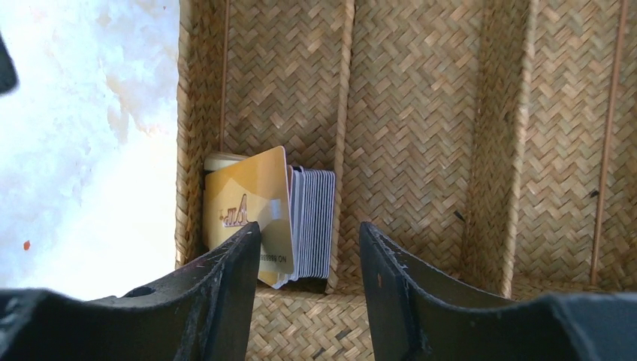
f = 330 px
Give me the depth of the wicker tray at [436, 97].
214 millimeters

Side offset from my fingertips to the gold card at [246, 195]?
Left: 32 millimeters

What lateral offset do the fingertips have to make up to be aligned with the wicker tray?
Right: 82 millimeters

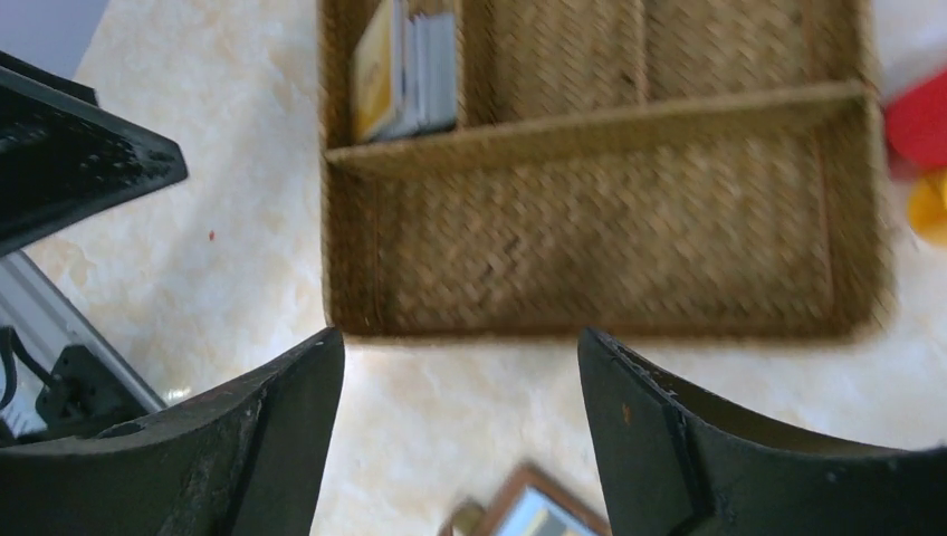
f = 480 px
Give me the depth of the yellow cap.
223 millimeters

Side offset from my fingertips to the yellow cap?
Right: 214 millimeters

